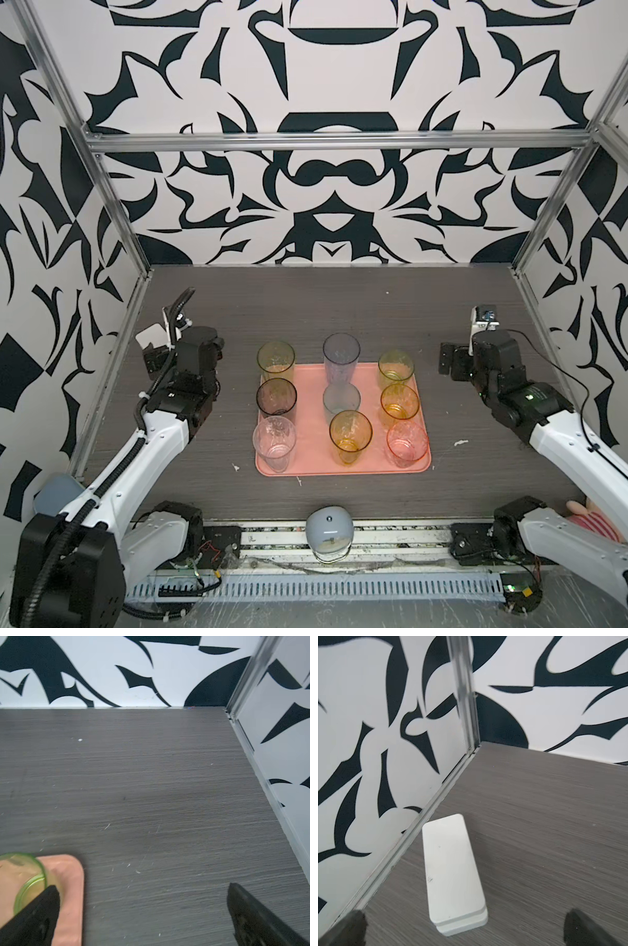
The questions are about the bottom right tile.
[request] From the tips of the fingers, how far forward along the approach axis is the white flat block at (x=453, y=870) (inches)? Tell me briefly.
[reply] Still 5.7 in.
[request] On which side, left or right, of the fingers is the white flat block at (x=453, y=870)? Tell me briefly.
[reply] Left, I think.
